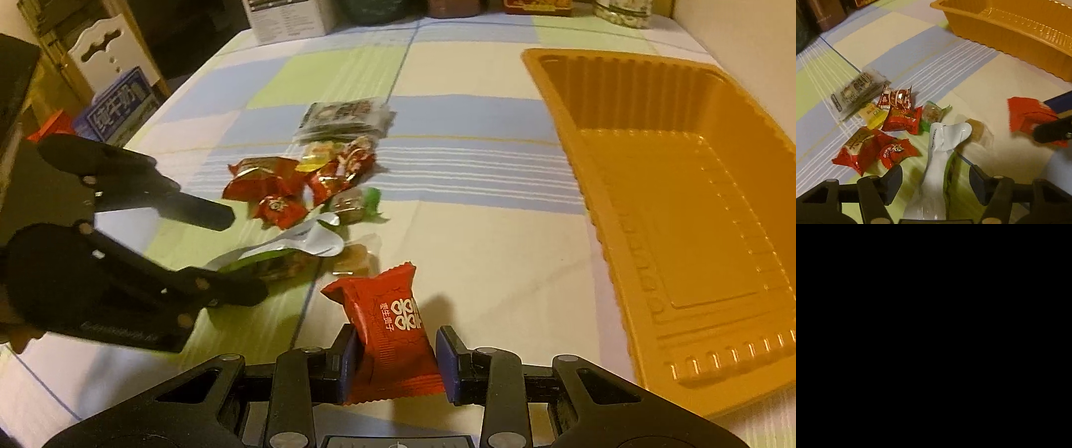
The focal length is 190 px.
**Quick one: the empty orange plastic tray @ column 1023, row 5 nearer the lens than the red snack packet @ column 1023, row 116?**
No

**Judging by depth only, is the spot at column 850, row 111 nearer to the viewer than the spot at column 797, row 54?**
Yes

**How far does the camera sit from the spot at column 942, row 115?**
8.6 inches

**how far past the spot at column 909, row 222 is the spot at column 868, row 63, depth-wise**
9.6 inches

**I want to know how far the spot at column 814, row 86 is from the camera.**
11.4 inches

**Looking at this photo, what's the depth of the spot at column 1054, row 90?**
8.9 inches

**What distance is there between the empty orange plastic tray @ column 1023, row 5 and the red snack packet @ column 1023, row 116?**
12.6 inches

